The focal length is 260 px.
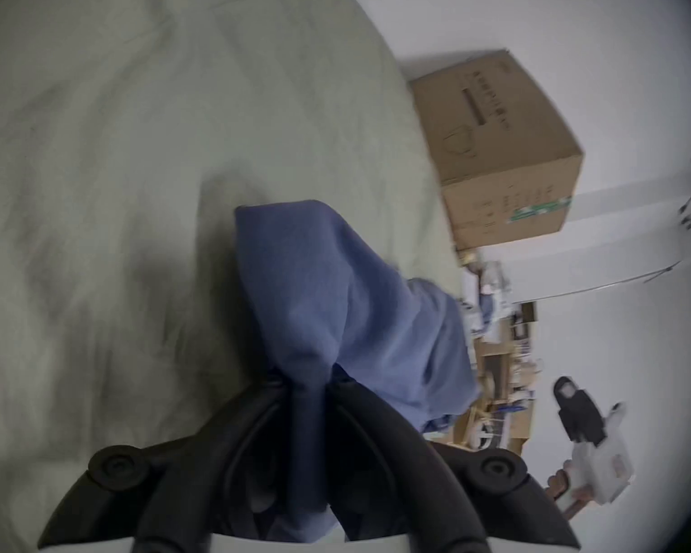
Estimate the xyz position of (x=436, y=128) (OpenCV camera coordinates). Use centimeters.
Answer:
(33.1, -49.9, 76.1)

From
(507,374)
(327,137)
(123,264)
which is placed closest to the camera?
(123,264)

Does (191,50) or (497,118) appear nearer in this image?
(191,50)

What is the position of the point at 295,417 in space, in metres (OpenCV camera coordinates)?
(-0.016, 0.050, 0.081)

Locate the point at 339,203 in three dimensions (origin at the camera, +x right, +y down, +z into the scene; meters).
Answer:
(-0.004, -0.053, 0.183)

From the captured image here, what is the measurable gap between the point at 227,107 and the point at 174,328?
0.359 feet

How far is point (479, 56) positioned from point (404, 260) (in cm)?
110.1

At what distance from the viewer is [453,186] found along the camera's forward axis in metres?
0.699

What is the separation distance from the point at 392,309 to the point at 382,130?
0.960ft

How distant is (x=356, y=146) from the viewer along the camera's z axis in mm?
232

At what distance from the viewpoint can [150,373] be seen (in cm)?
6.9

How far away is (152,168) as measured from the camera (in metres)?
0.071

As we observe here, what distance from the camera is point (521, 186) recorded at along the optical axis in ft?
2.132

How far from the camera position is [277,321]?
0.096 metres

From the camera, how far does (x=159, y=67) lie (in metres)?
0.067

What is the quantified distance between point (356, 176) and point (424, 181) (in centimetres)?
35.5

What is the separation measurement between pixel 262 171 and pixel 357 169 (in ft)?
0.401

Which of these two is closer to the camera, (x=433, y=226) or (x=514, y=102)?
(x=433, y=226)

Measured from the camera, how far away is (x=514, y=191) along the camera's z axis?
2.226 ft

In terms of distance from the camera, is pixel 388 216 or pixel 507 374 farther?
pixel 507 374

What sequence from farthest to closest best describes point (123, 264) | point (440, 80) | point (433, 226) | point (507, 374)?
point (507, 374)
point (440, 80)
point (433, 226)
point (123, 264)

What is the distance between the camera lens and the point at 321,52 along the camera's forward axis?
0.205 m

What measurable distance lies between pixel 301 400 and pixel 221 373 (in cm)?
3.7
